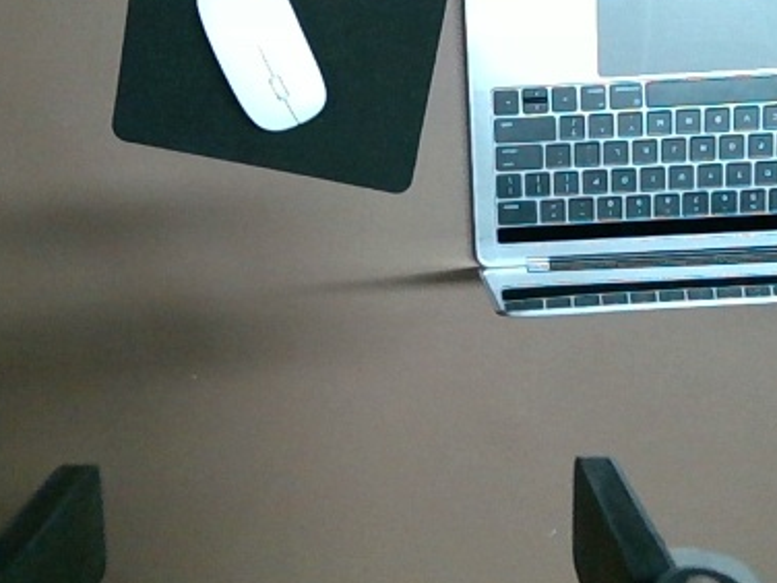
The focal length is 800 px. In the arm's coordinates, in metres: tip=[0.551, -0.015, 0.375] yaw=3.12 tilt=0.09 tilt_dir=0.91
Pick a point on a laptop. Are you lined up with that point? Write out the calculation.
Laptop: at (705, 106)
Spot straight below the gripper: (407, 179)
Offset right in the picture ≈ 0.194 m
Offset up in the picture ≈ 0.047 m
Picture right, in the arm's axes = (cos(yaw), sin(yaw)) = (cos(3.12), sin(3.12)) = (-1.000, 0.022)
Picture up, in the arm's axes = (-sin(yaw), cos(yaw)) = (-0.022, -1.000)
Move = offset right · picture right + offset up · picture up = 0.194 · (-1.000, 0.022) + 0.047 · (-0.022, -1.000) = (-0.195, -0.043) m
Goal = tip + move = (0.551, -0.015) + (-0.195, -0.043) = (0.356, -0.058) m
Length of the move = √((-0.195)² + (-0.043)²) = 0.200 m
Lined up (within 0.02 m)? 0.200 ≥ 0.02, so no
